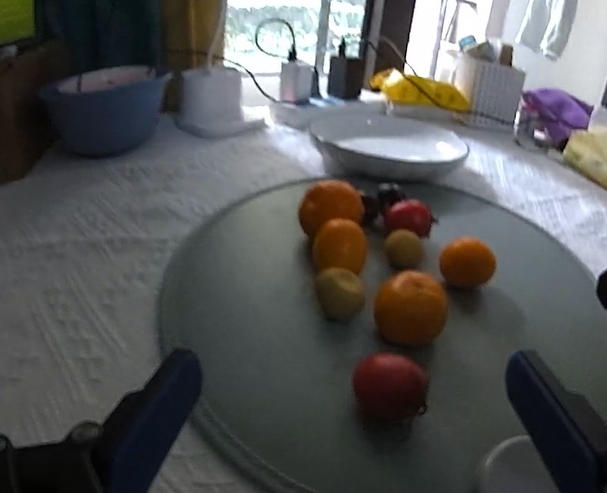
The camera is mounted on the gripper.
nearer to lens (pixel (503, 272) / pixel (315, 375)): Pixel (315, 375).
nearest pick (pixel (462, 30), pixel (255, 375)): Pixel (255, 375).
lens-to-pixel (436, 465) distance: 0.130 metres.
